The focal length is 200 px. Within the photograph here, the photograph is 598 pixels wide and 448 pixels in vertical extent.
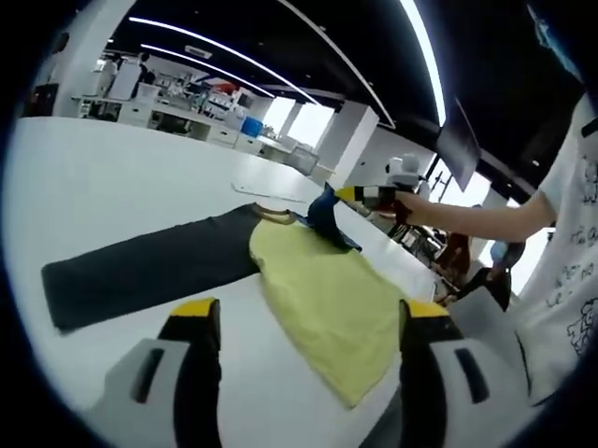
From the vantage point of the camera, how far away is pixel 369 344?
241 mm

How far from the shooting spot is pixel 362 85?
3.420 m

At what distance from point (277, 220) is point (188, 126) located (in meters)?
3.135

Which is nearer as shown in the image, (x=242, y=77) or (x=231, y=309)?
(x=231, y=309)

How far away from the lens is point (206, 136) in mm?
2010

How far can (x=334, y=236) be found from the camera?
0.521 m

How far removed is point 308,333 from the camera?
219 mm

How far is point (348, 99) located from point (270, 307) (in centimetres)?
545.2

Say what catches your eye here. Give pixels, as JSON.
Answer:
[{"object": "broad white counter", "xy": [112, 177]}]

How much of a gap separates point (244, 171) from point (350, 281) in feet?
1.953

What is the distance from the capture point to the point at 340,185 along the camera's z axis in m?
4.936

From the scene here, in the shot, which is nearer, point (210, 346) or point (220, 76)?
point (210, 346)

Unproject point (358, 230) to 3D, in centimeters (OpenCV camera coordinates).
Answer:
(20.7, 4.9, 78.8)

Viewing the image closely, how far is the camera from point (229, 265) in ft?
0.875

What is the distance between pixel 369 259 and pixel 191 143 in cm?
90.1

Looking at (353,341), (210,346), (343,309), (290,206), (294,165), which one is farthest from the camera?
(294,165)

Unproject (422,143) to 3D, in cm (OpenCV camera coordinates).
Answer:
(313.5, -203.8, 442.6)

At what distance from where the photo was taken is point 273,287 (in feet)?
0.868
